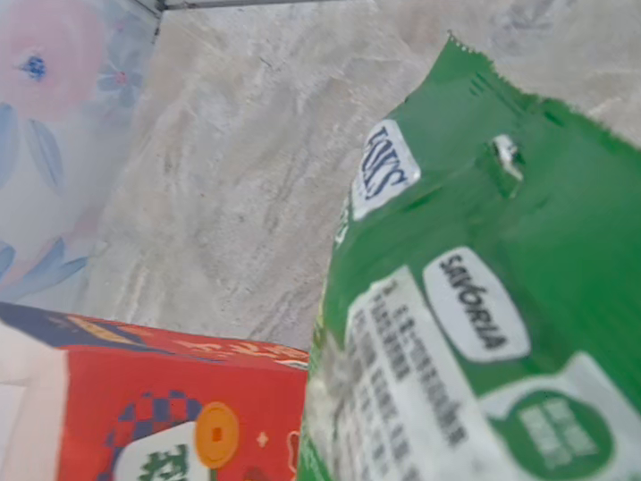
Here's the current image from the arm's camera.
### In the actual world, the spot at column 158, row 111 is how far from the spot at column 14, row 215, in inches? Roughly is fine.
~8 inches

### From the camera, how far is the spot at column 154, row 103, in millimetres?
~713 millimetres

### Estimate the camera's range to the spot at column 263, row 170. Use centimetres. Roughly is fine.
~59 centimetres

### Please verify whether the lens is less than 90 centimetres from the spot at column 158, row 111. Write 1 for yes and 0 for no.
1

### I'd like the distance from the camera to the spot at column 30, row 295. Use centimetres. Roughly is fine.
~75 centimetres

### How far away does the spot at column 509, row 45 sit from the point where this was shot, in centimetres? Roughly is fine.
~46 centimetres

